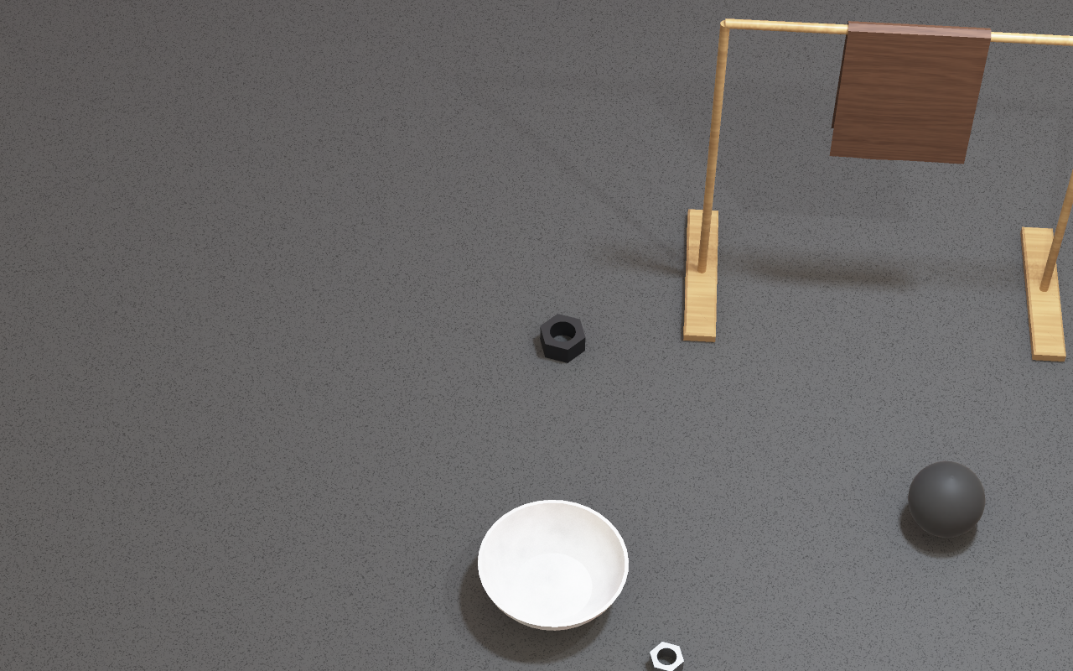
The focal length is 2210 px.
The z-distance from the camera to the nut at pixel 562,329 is 2.1 m.
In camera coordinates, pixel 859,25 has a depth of 1.9 m.
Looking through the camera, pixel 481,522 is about 2.0 m away.
